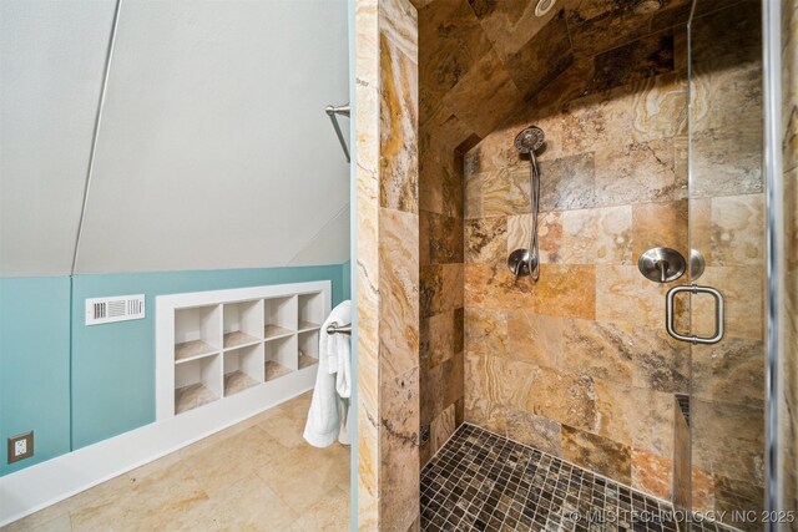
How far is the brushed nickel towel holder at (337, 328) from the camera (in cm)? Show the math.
Opposite edges: (326, 328), (351, 329)
True size ≈ 8.4 cm
Size in the image = √((351 - 326)² + (329 - 328)²) = 25 px
Focal length ≈ 260 px
Depth = focal length · true size / size in the image = 260 · 8.4 / 25 = 87.4 cm
